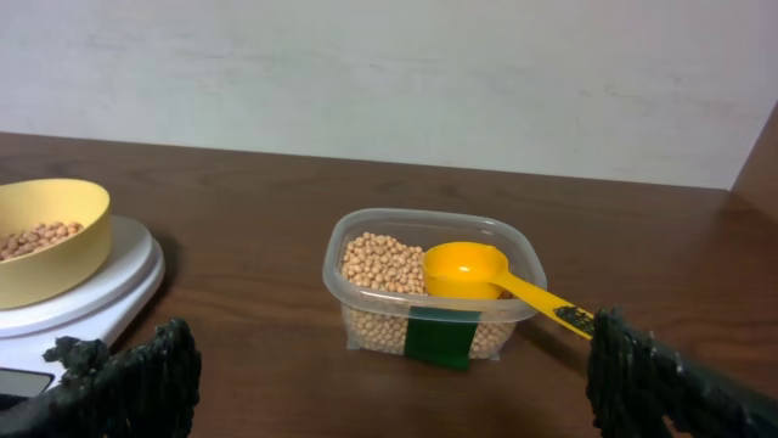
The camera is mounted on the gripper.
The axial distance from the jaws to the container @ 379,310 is 13.6 cm.
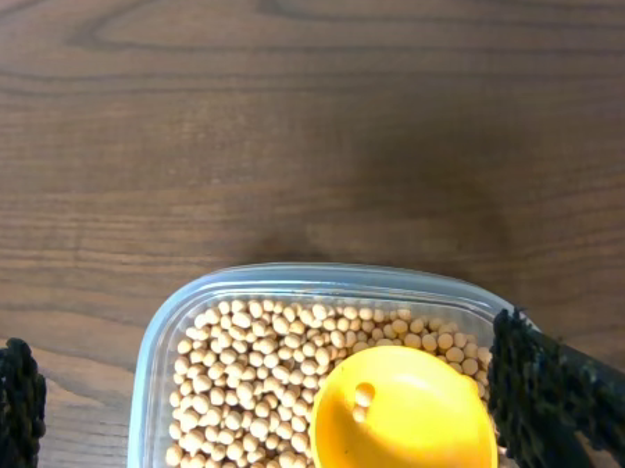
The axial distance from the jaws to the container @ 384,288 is 7.8 cm.
